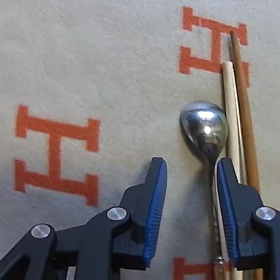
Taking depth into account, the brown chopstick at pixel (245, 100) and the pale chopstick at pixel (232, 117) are 1.4 centimeters apart.
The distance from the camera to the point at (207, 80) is 14.1 centimeters.
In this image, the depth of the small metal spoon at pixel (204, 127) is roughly 13.0 centimeters.
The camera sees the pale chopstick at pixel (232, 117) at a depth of 14.0 centimeters.
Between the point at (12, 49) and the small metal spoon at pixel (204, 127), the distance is 11.5 centimeters.
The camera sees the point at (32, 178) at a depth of 12.6 centimeters.
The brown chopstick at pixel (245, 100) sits 14.1 centimeters from the camera.
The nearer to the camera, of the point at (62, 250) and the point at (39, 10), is the point at (62, 250).
